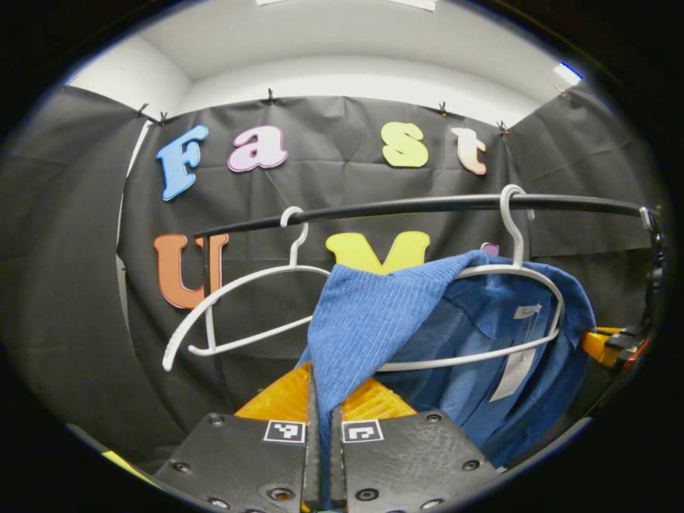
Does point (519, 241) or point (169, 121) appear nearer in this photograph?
point (519, 241)

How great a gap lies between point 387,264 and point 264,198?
1.461 feet

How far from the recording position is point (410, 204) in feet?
0.69

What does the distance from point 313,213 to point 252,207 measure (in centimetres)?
47.9

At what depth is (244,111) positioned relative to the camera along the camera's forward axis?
0.65 meters

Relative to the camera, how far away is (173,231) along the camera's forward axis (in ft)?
1.98

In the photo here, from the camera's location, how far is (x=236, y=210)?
0.65 metres

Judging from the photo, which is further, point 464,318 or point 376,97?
point 376,97

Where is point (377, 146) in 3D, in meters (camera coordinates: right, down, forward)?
(0.132, -0.437, 0.709)

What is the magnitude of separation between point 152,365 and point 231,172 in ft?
2.85

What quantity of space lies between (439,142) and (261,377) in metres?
1.19

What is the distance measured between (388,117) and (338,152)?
0.956 ft

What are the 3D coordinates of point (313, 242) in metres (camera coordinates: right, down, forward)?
(-0.085, -0.047, 0.670)

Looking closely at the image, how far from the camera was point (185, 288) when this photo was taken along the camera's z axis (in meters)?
0.60

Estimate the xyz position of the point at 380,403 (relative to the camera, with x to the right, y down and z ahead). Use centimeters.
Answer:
(2.0, 7.9, 8.6)

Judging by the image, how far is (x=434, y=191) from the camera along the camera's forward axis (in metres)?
0.72

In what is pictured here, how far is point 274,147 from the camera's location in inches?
25.97

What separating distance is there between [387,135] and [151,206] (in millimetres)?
896

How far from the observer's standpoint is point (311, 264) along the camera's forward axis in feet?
2.20

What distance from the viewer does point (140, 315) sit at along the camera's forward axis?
1.794 feet

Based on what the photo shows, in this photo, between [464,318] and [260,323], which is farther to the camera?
[260,323]
